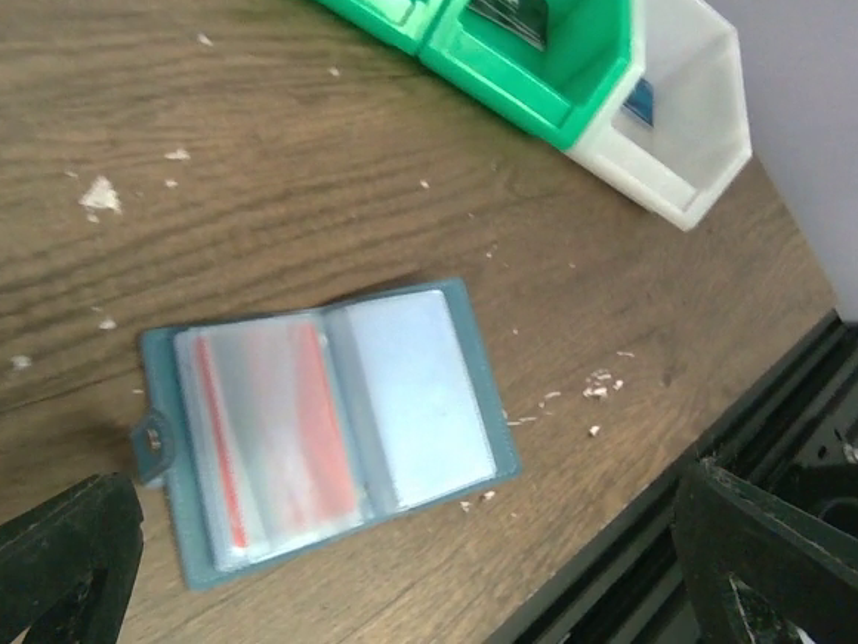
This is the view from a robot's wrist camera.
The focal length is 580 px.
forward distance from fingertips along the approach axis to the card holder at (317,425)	0.13 m
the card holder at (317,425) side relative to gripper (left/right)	left
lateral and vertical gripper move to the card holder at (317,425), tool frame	left 0.04 m and down 0.09 m
